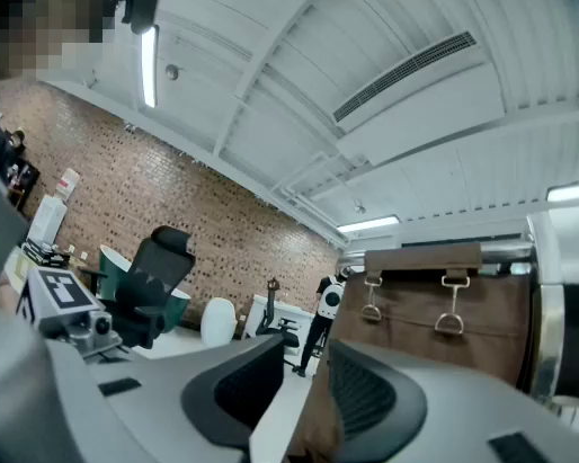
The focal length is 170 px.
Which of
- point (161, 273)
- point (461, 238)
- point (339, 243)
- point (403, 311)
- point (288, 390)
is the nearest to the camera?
point (403, 311)

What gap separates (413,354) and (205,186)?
316.7 centimetres

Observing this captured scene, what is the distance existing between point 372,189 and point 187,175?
9.913ft

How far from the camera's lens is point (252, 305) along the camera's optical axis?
273.2 cm

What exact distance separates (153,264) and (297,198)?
2560mm

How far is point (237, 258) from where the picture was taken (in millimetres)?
2807

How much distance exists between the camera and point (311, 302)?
3376mm

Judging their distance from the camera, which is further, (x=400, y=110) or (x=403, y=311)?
(x=400, y=110)

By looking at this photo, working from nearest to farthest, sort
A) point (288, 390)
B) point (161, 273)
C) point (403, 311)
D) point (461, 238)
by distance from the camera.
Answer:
point (403, 311) < point (161, 273) < point (288, 390) < point (461, 238)

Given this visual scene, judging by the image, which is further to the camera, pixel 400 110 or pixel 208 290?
pixel 208 290

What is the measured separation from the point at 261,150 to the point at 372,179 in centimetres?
178.7

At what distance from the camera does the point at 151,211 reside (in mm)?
2249

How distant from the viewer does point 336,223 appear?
3516 mm

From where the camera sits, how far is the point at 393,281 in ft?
0.652

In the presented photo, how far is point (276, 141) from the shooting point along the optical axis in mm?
2434

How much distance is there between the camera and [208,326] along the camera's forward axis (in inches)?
80.09

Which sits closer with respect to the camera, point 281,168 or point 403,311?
point 403,311

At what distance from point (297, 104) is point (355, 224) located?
2027 mm

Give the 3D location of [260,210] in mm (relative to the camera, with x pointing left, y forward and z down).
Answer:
(537, 3192, -402)

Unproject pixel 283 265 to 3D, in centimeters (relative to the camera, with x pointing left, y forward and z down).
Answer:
(12.5, 321.9, 64.5)

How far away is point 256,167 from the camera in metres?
3.100

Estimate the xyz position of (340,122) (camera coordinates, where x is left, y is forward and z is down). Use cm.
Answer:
(-47.9, 151.4, -109.3)

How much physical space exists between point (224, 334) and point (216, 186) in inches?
91.76
